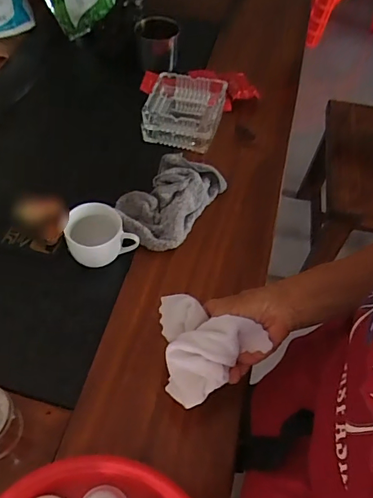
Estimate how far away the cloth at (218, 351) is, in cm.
44.5
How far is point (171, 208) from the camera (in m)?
0.65
